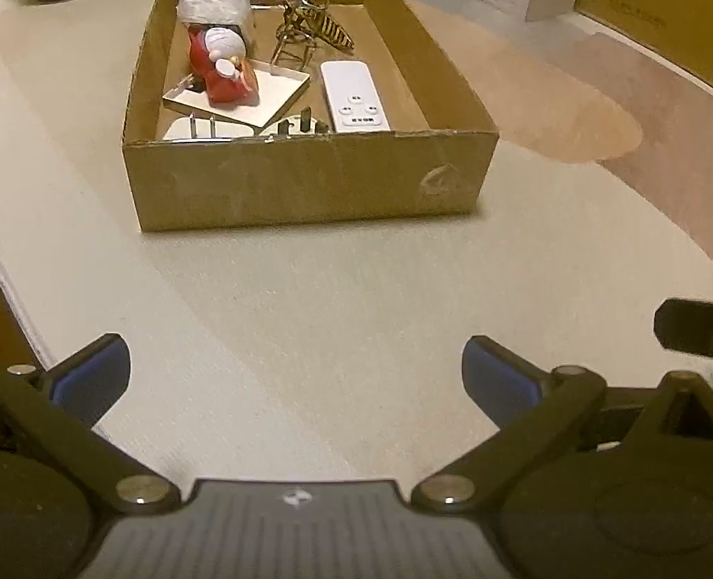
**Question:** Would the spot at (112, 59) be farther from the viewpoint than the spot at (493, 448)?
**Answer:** Yes

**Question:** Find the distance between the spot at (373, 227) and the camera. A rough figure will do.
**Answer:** As far as I can tell, the spot at (373, 227) is 316 mm from the camera.

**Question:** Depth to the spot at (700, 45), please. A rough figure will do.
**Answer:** The camera sees the spot at (700, 45) at a depth of 509 mm.

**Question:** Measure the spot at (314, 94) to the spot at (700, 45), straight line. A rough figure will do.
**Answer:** In the real scene, the spot at (314, 94) and the spot at (700, 45) are separated by 518 mm, point to point.

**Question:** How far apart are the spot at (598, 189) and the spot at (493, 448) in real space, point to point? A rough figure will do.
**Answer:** Between the spot at (598, 189) and the spot at (493, 448), the distance is 349 mm.

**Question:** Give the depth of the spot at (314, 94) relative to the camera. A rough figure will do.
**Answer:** The distance between the lens and the spot at (314, 94) is 395 mm.

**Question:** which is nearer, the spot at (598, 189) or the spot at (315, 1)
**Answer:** Between the spot at (598, 189) and the spot at (315, 1), the one that comes first in depth is the spot at (598, 189).

